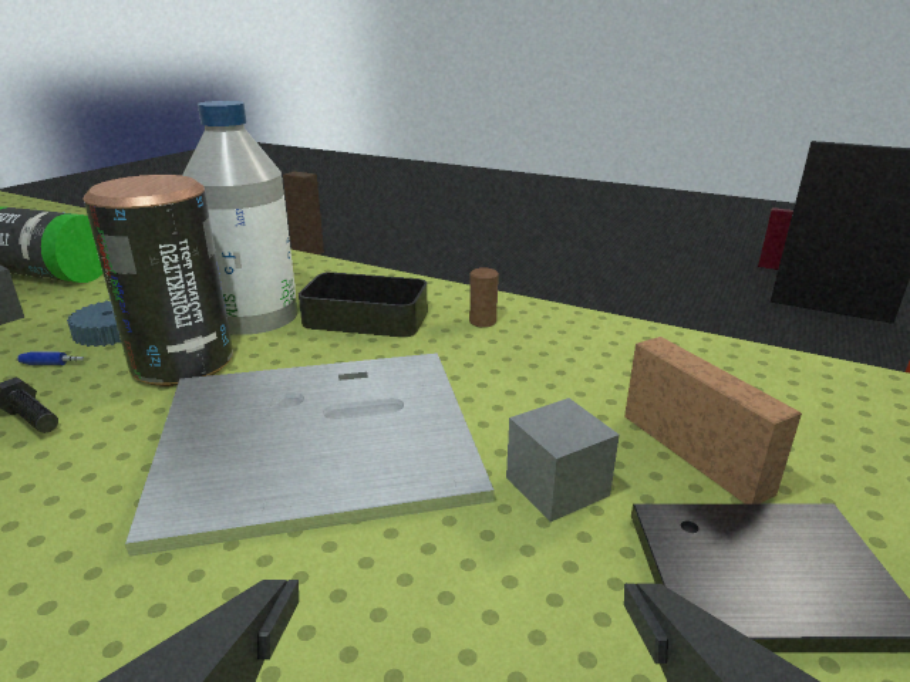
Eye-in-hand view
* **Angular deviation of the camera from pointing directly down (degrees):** 63
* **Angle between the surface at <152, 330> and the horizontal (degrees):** 90
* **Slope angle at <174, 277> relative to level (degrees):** 90
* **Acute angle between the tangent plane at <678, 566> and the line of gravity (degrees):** 90
